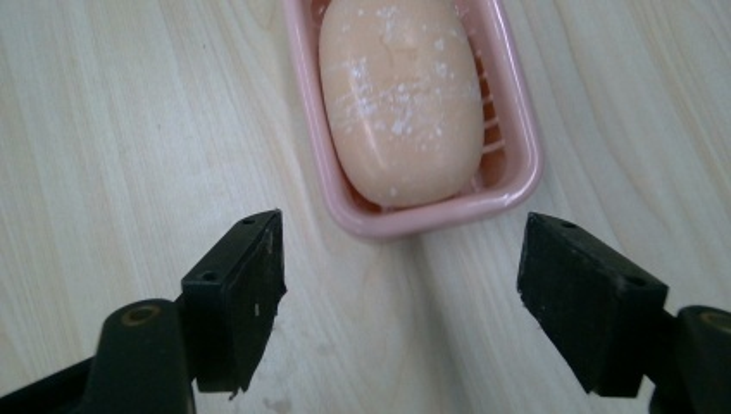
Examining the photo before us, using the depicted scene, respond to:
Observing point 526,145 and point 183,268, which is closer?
point 526,145

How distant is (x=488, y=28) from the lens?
0.463ft

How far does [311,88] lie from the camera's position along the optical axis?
0.468 ft

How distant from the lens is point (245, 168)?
176mm

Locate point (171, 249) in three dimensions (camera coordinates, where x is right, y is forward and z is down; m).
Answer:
(-0.090, 0.175, 0.019)

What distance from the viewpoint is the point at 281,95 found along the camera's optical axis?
0.585ft

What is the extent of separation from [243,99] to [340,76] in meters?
0.066

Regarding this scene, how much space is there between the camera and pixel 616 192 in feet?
0.542

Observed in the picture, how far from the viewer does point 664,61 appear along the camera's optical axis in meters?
0.169

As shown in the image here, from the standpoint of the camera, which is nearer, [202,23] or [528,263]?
[528,263]

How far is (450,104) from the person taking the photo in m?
0.128

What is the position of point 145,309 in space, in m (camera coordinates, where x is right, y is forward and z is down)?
(-0.038, 0.065, 0.018)

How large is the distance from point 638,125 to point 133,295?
24.5cm

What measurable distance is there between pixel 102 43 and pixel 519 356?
24.9 centimetres

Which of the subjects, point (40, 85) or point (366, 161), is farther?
point (40, 85)

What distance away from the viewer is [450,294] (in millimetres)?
165

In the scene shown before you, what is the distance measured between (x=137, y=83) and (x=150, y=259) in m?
0.087
